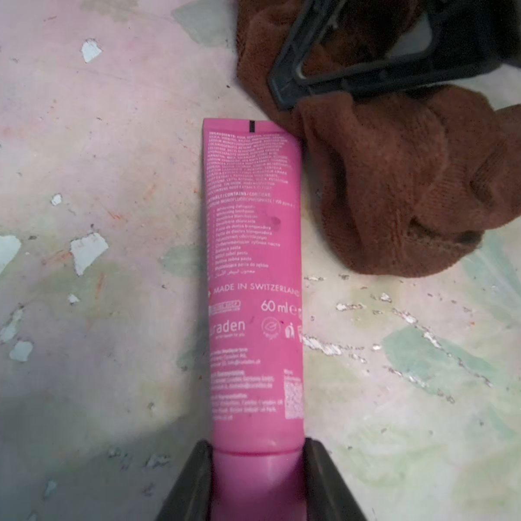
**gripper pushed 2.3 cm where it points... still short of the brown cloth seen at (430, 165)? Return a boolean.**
true

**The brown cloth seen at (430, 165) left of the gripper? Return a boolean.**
false

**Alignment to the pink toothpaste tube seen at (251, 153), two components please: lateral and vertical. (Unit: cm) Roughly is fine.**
left: 0 cm and up: 8 cm

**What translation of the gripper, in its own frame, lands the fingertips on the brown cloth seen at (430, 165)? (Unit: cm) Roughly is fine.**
right: 6 cm, up: 8 cm and forward: 4 cm

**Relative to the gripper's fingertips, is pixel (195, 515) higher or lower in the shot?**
lower

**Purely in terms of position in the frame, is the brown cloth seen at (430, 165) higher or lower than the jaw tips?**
higher

